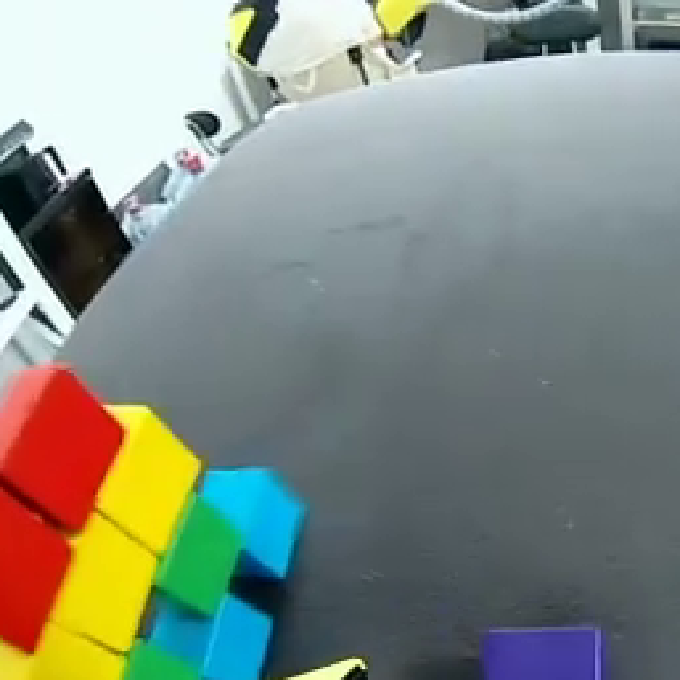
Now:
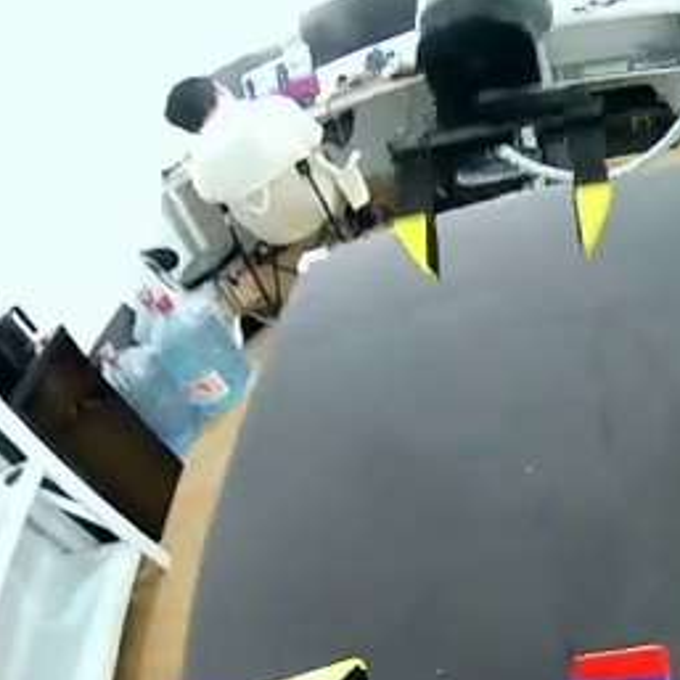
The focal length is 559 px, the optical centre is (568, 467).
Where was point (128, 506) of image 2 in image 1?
hidden
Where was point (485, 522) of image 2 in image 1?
[249, 329]
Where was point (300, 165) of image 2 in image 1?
[352, 52]
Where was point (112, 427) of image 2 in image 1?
hidden
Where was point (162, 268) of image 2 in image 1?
[203, 133]
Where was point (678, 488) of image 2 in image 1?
[450, 314]
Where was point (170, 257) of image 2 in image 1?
[212, 123]
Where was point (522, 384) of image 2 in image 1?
[366, 207]
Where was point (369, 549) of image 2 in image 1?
[156, 347]
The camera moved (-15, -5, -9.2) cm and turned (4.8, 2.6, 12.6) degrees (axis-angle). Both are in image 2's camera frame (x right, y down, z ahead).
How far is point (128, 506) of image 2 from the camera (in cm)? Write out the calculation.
Match in image 1: hidden, so can't triangulate
Depth by eye ≈ 134.6 cm
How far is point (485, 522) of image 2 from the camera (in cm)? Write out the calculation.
Match in image 1: (249, 329)
Lens distortion: too large to triangulate
Depth by eye ≈ 36.2 cm
